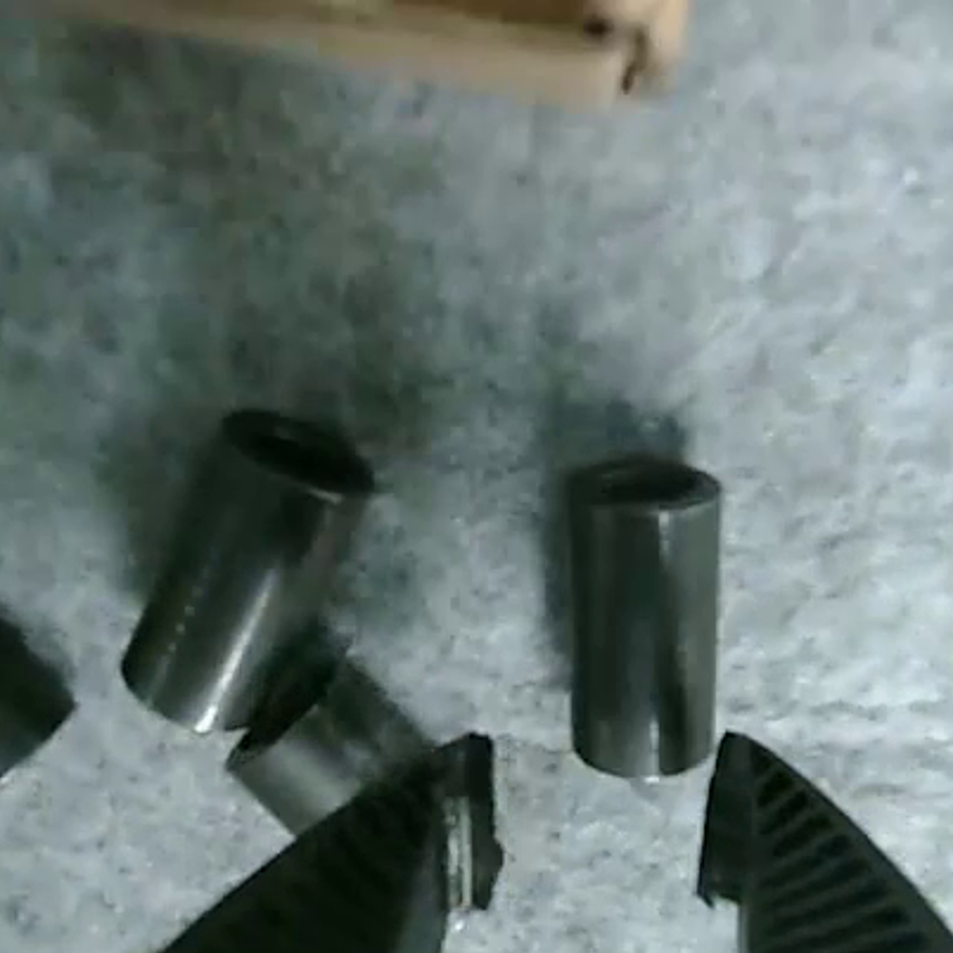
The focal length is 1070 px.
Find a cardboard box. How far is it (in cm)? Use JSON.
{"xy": [579, 53], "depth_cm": 6.8}
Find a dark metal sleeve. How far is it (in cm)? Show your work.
Location: (278, 496)
Opposite edges: (177, 719), (310, 425)
Size in the image = √((310 - 177)² + (719 - 425)²) = 323 px
True size ≈ 3.6 cm
Distance from the camera = focal length × true size / size in the image = 1070 × 3.6 / 323 = 11.9 cm
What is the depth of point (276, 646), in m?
0.121
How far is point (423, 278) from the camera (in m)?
0.119
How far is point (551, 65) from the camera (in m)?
0.069
